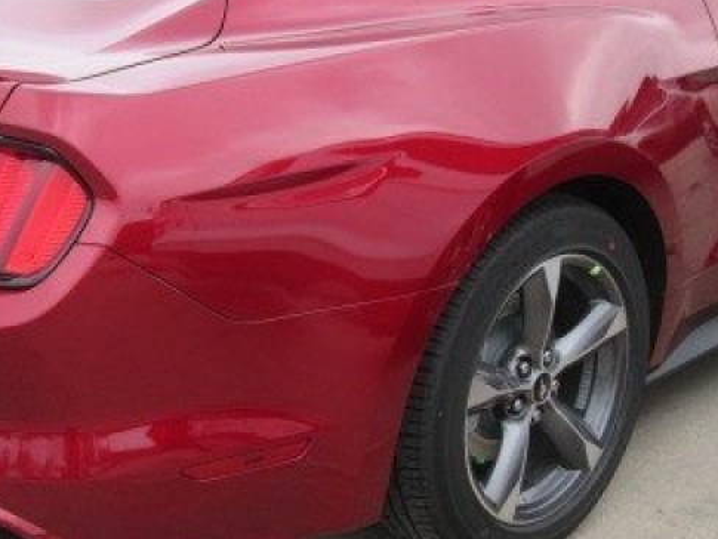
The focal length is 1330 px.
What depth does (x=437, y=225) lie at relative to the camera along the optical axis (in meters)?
2.32

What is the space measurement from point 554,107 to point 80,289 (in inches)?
40.6

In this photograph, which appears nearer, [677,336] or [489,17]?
[489,17]

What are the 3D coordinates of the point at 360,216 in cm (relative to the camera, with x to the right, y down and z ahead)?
(0, -9, 223)

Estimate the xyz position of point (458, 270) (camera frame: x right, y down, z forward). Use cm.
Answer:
(18, 0, 238)

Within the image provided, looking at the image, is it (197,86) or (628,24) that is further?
(628,24)

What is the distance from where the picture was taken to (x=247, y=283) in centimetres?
212

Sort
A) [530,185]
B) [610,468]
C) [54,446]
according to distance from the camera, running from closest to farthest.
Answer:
[54,446]
[530,185]
[610,468]

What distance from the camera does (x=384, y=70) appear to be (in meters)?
2.33

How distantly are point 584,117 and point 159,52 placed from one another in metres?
0.86

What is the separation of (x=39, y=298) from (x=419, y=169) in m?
0.70

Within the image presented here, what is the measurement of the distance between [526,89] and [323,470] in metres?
0.81

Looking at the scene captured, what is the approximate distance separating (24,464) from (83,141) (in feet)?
1.69

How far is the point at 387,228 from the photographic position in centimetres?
226

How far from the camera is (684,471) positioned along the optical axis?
316cm

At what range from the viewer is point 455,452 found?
2515mm

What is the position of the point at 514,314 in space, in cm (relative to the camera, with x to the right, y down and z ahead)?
(32, 9, 269)

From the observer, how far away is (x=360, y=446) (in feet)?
7.74

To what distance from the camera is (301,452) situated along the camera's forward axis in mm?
2288

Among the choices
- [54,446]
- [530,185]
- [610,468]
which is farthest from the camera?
[610,468]

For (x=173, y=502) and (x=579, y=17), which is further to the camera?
(x=579, y=17)

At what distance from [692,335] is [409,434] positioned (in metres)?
1.05

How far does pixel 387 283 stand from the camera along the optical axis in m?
2.27
